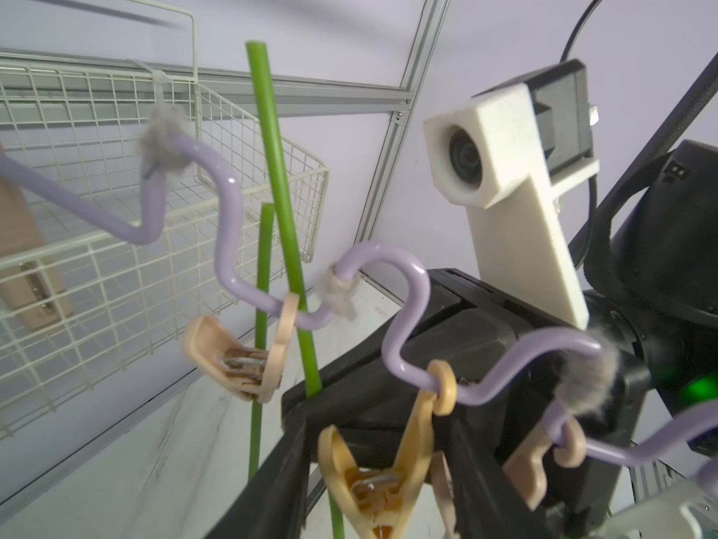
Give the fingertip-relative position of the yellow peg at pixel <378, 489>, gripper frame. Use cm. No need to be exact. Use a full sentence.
Expressed in the hand's own frame, the displacement to the yellow peg at pixel <378, 489> is 0 centimetres to the left, 1 centimetre down and 1 centimetre back.

